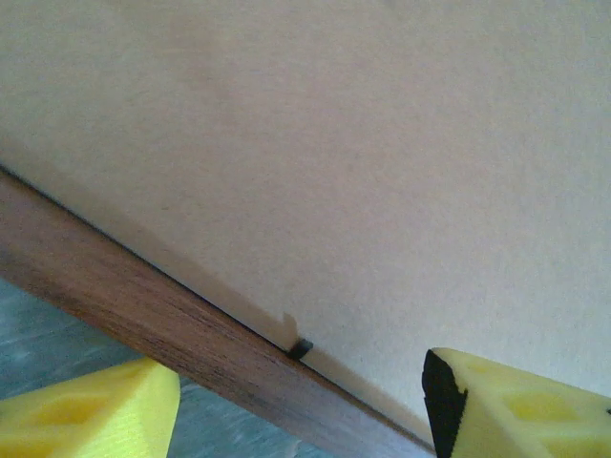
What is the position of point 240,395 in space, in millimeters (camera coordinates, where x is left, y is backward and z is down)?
(16, -100, 44)

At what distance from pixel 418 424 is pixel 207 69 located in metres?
0.135

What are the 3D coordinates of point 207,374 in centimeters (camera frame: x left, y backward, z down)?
(2.4, -9.5, 3.7)

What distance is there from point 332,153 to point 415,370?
0.267ft

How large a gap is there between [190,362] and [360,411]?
0.196 feet

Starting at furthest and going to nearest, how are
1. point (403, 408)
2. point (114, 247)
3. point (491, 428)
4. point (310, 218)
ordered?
1. point (403, 408)
2. point (310, 218)
3. point (114, 247)
4. point (491, 428)

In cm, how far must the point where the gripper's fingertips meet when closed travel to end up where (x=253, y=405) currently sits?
2.1

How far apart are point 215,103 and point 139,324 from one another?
0.056 metres

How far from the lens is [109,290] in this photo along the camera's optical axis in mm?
84

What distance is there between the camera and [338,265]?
0.112 m

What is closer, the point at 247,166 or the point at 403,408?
the point at 247,166

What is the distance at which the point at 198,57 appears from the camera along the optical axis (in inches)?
3.52

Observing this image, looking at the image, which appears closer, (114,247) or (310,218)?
(114,247)

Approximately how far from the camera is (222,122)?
0.094m

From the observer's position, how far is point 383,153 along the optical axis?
112 mm

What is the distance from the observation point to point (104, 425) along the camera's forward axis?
0.063 meters

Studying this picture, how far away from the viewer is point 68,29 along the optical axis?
79mm

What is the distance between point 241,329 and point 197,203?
36 millimetres

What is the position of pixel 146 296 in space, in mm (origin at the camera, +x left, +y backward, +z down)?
(36, -87, 16)

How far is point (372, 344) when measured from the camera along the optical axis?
0.400 feet

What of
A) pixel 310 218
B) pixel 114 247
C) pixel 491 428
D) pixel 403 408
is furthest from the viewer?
pixel 403 408

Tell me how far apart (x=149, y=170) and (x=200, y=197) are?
1.4 cm

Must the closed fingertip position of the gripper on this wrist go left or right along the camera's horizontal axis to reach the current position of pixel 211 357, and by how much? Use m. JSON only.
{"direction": "left", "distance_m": 0.024}

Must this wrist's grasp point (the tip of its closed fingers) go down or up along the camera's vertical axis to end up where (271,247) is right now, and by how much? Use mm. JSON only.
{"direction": "up", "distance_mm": 30}

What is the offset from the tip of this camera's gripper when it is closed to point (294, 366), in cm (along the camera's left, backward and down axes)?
(0.3, -1.5, 0.5)

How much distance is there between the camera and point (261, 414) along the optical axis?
10.3 cm

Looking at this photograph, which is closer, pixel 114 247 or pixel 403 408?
pixel 114 247
